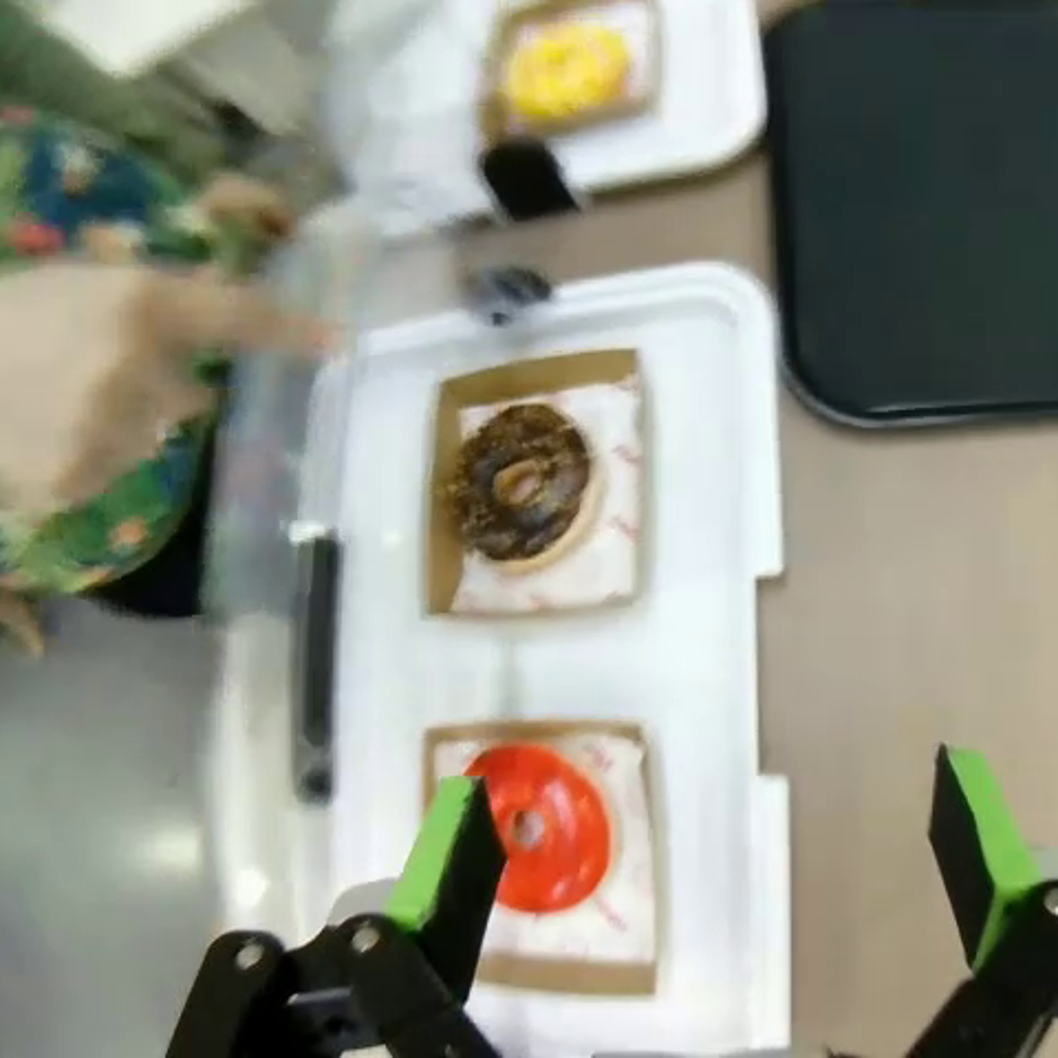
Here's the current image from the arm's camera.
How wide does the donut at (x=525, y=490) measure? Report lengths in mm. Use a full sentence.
Measured across, the donut at (x=525, y=490) comes to 88 mm.
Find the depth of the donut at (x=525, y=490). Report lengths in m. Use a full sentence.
The z-distance from the camera to the donut at (x=525, y=490) is 0.440 m.
